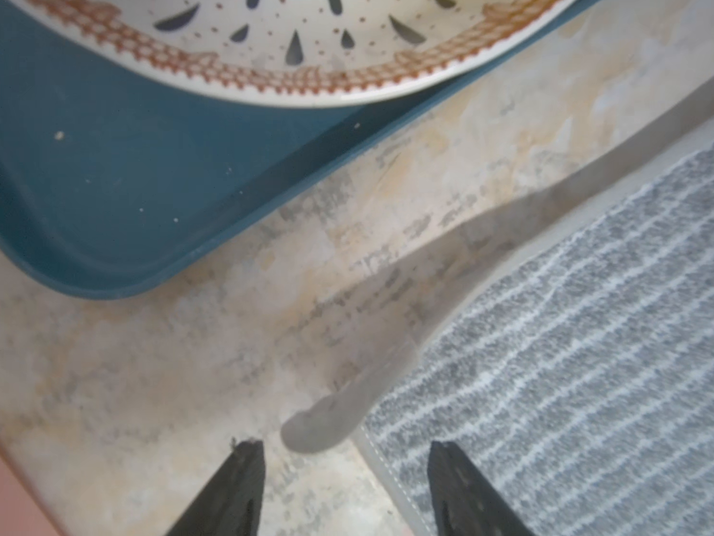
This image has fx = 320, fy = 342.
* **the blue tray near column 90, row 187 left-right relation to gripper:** left
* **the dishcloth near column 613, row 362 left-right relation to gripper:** right
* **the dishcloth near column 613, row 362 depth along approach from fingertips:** 3.2 cm
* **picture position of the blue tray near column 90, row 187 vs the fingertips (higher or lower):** higher
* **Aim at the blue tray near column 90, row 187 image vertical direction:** up
